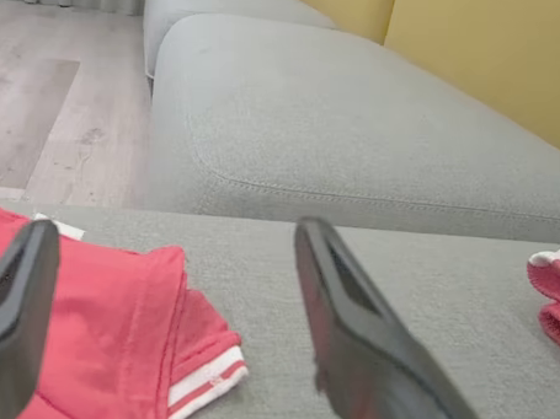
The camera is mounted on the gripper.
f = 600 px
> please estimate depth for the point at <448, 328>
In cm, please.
Approx. 34.9 centimetres
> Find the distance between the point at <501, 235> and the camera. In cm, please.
Approx. 68.1 centimetres
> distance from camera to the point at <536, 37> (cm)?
Approx. 110.3 centimetres
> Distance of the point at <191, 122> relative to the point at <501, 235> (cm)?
Approx. 37.7 centimetres
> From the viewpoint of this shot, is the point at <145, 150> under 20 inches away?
No
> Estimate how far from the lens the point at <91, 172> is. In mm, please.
Approx. 1341 millimetres
